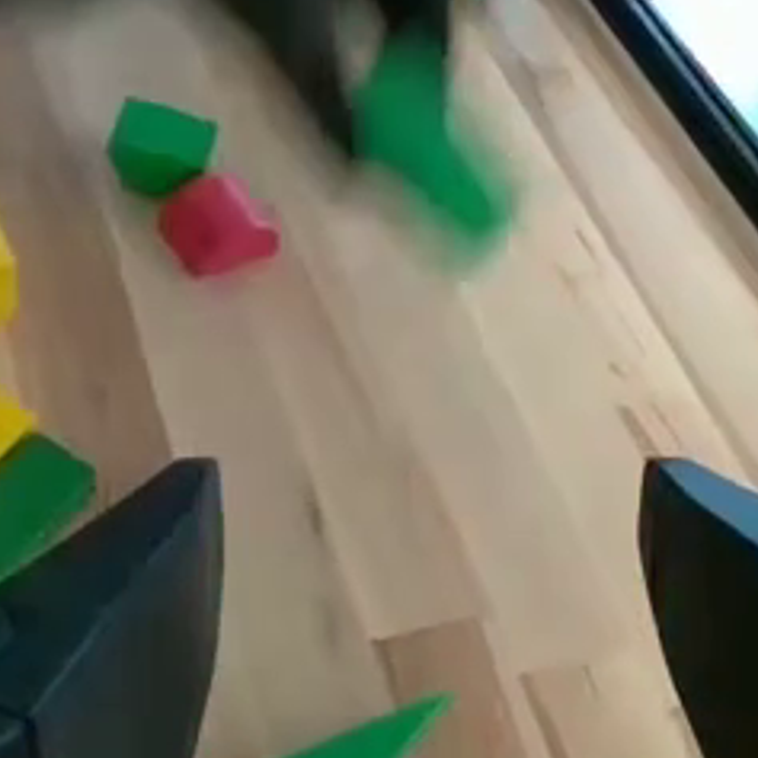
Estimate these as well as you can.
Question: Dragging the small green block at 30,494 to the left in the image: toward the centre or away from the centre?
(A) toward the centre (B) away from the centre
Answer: (B)

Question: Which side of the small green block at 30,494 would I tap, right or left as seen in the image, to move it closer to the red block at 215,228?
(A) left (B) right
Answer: (A)

